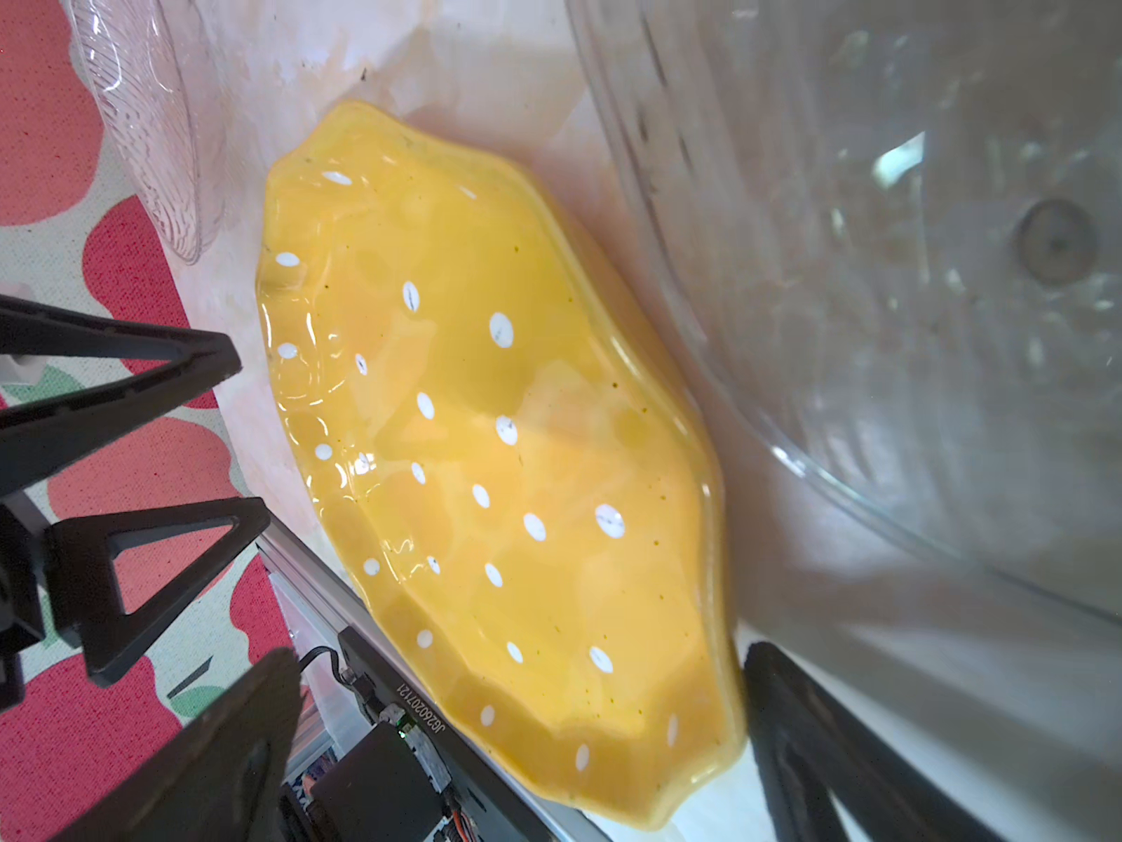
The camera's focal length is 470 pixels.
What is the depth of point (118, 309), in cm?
39.4
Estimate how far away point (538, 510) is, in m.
0.127
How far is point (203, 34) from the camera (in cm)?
18.7
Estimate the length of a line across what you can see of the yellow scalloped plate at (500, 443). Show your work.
Physical size ≈ 15.9 cm
Edge pixels: (324, 120), (685, 796)
Size in pixels = √((685 − 324)² + (796 − 120)²) = 766 px
